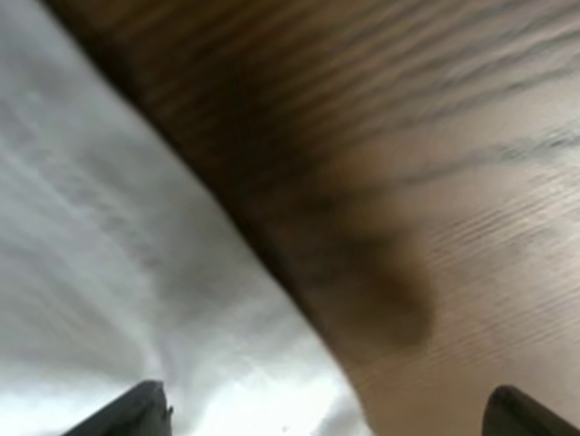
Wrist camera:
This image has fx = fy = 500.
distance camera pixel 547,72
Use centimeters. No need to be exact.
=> 8cm.
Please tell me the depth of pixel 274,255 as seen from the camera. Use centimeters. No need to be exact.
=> 9cm.
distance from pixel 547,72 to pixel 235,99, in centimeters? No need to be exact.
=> 5cm.
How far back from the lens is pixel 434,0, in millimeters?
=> 72mm.
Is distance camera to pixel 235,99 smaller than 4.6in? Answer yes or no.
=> Yes.
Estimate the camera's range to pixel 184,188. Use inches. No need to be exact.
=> 3in.
